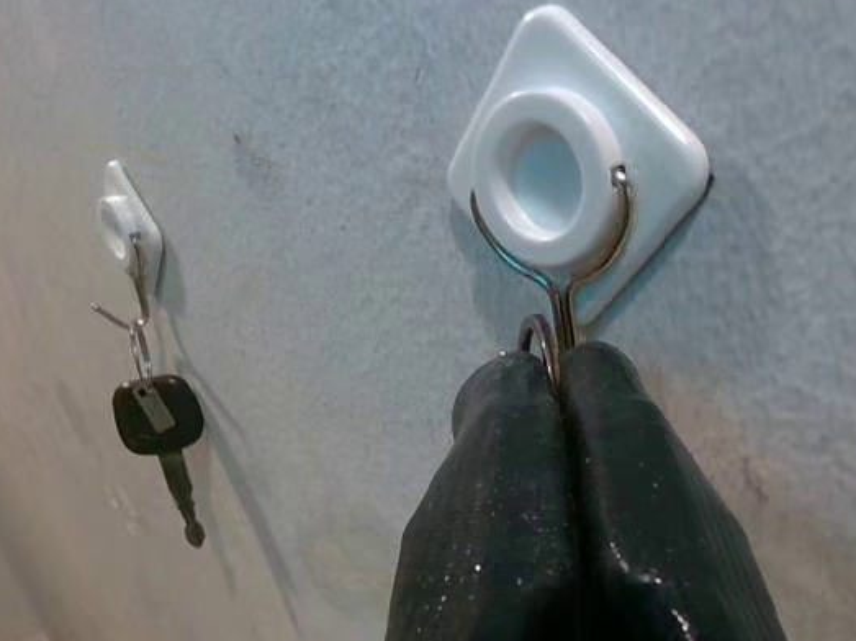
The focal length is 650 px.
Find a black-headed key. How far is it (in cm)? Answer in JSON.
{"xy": [159, 422], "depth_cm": 28.1}
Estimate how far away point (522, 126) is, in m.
0.11
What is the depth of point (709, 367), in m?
0.11
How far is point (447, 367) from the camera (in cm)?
16.0
